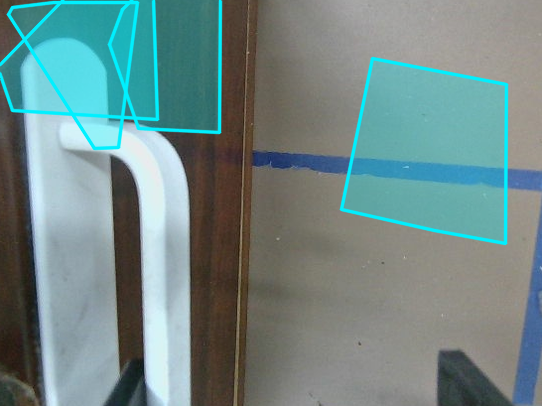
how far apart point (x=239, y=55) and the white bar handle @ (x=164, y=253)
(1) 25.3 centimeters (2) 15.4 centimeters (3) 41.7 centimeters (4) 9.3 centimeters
(2) 15.4 centimeters
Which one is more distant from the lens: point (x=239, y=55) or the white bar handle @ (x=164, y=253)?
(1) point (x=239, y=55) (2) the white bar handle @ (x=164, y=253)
(1) point (x=239, y=55)
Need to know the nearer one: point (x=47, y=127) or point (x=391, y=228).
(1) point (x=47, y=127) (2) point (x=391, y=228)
(1) point (x=47, y=127)
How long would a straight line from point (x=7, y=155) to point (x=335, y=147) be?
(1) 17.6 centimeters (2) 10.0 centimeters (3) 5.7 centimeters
(1) 17.6 centimeters
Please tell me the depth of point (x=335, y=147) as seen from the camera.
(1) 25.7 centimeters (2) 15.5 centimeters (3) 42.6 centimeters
(1) 25.7 centimeters
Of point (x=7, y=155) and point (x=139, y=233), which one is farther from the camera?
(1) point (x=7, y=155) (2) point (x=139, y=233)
(2) point (x=139, y=233)
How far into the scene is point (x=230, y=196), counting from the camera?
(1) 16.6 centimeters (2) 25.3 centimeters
(2) 25.3 centimeters
